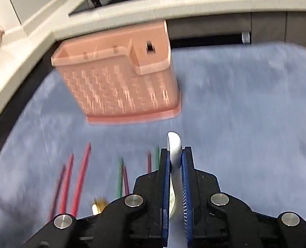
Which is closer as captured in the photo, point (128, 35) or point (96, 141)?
point (128, 35)

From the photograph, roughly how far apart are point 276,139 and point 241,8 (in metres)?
0.45

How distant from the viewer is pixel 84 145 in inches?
15.87

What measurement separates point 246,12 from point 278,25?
0.12m

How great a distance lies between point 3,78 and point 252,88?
0.66 meters

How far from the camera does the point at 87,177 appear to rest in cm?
35.7

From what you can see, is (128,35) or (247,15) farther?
(247,15)

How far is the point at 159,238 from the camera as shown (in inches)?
2.39

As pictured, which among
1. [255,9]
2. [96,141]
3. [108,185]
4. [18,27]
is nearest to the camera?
[108,185]

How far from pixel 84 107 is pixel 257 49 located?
39.1 centimetres

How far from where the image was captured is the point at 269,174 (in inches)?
11.13

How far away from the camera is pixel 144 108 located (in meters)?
0.39

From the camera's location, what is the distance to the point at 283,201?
25.2 centimetres

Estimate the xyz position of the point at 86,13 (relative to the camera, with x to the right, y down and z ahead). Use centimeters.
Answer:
(-25.5, -39.4, 73.8)

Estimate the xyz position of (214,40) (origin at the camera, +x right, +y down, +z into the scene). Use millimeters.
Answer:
(196, -271, 684)

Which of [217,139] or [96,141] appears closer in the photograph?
[217,139]

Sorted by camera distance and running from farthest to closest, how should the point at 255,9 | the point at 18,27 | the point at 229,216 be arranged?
the point at 18,27 → the point at 255,9 → the point at 229,216

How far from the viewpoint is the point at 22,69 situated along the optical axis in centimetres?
60.0

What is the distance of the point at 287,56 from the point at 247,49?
0.314 feet

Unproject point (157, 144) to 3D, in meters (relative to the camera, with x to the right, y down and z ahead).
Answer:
(0.008, 0.033, 0.367)

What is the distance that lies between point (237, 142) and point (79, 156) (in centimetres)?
26.9

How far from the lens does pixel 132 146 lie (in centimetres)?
37.6

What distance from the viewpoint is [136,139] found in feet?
1.26
